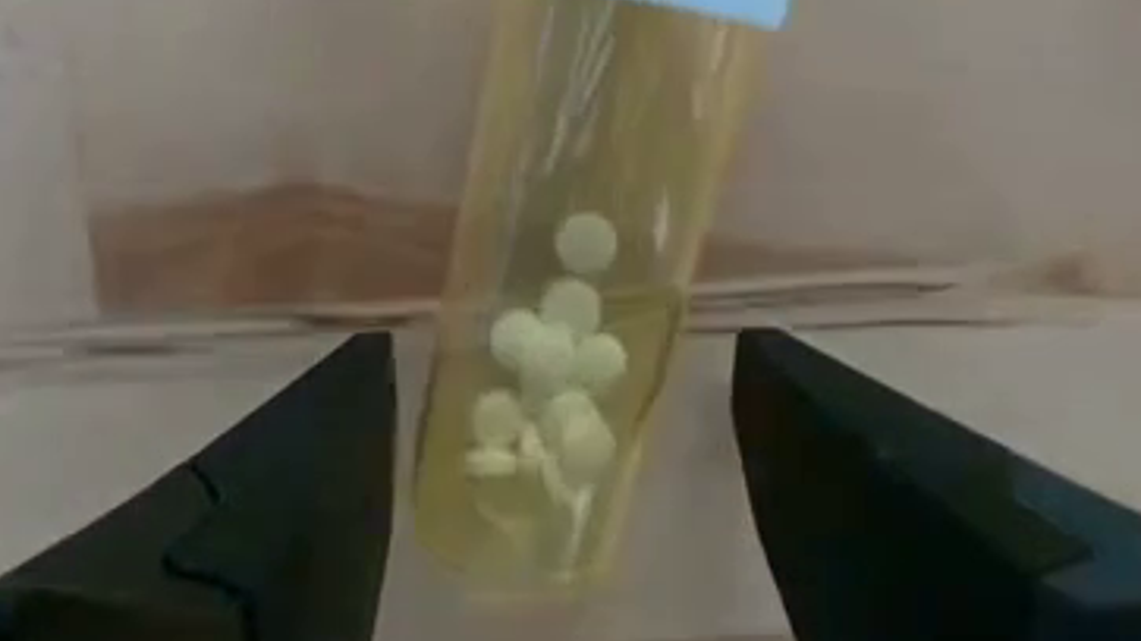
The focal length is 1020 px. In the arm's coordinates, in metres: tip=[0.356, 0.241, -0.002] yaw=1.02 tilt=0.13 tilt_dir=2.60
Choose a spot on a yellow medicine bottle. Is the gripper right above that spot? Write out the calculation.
Yellow medicine bottle: pixel (595, 287)
Where the gripper would land: (583, 368)
Error right in the image ~ 0.000 m
Error up in the image ~ 0.011 m
Image right, in the arm's axes = (cos(yaw), sin(yaw)) = (cos(1.02), sin(1.02)) = (0.523, 0.852)
Image up, in the arm's axes = (-sin(yaw), cos(yaw)) = (-0.852, 0.523)
Move = error right * image right + error up * image up = 0.000 * (0.523, 0.852) + 0.011 * (-0.852, 0.523) = (-0.009, 0.006) m
New position = tip + move = (0.356, 0.241) + (-0.009, 0.006) = (0.347, 0.247) m
Length of the move = sqrt((-0.009)**2 + 0.006**2) = 0.011 m
Lined up (within 0.02 m)? 0.011 < 0.02, so yes
